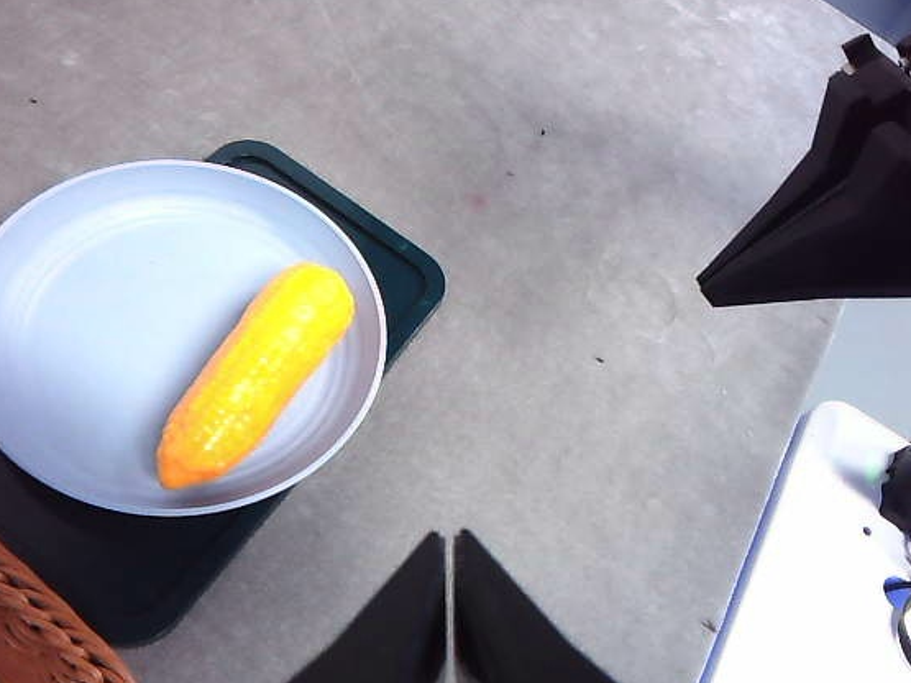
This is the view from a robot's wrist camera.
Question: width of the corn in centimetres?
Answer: Roughly 4.4cm.

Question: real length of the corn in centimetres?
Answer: 13.8cm.

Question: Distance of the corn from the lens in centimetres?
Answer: Its depth is about 37.7cm.

